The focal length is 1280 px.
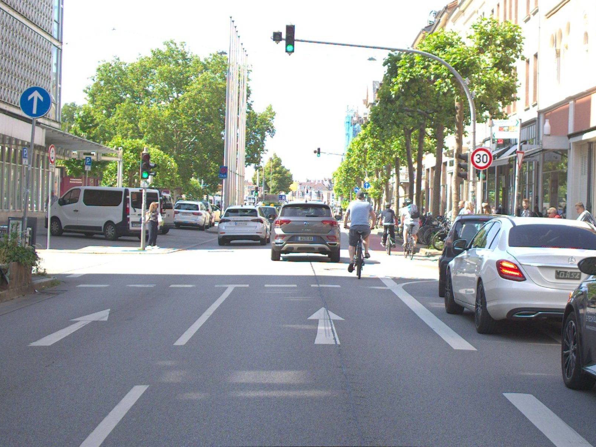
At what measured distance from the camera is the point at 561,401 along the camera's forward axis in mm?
10177

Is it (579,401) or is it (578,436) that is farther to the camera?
(579,401)

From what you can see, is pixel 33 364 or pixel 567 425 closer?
pixel 567 425

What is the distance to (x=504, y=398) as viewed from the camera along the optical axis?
10.2 m

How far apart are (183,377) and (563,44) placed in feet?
146

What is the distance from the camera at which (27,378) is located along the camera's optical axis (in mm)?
11104

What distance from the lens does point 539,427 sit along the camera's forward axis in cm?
893

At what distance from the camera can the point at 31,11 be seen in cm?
5737

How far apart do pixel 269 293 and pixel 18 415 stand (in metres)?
12.1

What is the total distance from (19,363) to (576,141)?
1502 inches

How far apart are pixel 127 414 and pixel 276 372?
2322mm

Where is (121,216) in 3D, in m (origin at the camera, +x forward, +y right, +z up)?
(46.54, -6.43, 0.25)

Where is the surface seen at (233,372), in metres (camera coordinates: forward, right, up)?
(11.34, -0.57, -1.31)

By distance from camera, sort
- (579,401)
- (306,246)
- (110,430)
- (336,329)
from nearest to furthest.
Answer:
(110,430)
(579,401)
(336,329)
(306,246)

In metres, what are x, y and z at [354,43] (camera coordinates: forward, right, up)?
(37.71, 1.66, 5.29)

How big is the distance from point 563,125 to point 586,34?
5376mm

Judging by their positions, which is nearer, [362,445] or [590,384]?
[362,445]

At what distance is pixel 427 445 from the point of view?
8007 millimetres

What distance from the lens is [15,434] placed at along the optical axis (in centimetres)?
841

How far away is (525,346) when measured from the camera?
1436 centimetres

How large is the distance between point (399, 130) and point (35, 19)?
1838 cm

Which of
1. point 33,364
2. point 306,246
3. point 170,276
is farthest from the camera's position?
point 306,246

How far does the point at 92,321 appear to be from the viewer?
16.3 metres
